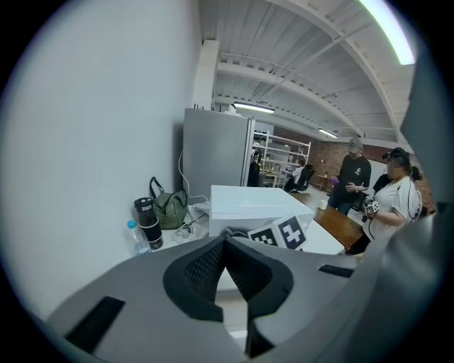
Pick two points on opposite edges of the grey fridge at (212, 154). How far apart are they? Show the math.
Real size ~ 53.9 cm
Edge pixels: (183, 151), (250, 160)
Size in pixels = sqrt((250 - 183)**2 + (160 - 151)**2) = 68 px
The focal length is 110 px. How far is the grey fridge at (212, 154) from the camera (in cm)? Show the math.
Depth = focal length * real size / size in pixels = 110 * 53.9 / 68 = 87.2 cm
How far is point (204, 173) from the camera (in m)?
0.822
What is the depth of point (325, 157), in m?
3.169
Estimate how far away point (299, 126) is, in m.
3.309
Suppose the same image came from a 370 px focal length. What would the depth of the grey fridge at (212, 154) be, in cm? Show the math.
Depth = focal length * real size / size in pixels = 370 * 53.9 / 68 = 293.3 cm
